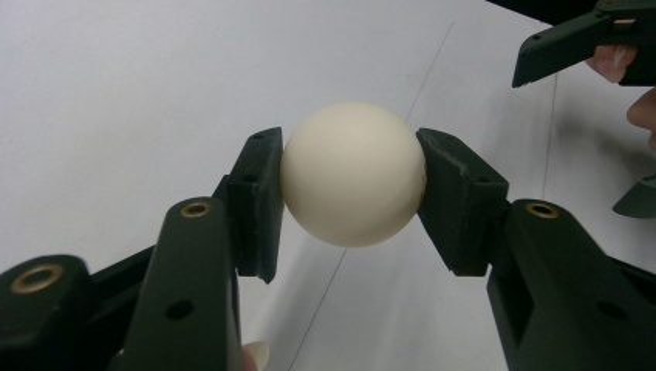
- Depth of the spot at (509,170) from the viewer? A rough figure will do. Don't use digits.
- twenty-one centimetres
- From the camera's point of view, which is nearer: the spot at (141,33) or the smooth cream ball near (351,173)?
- the smooth cream ball near (351,173)
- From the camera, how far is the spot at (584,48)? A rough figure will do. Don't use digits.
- sixteen centimetres
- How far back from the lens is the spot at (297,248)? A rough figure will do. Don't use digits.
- sixteen centimetres
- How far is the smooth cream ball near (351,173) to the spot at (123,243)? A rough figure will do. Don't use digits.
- twelve centimetres
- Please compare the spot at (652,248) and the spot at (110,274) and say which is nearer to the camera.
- the spot at (110,274)
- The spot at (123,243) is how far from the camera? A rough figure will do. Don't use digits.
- fifteen centimetres
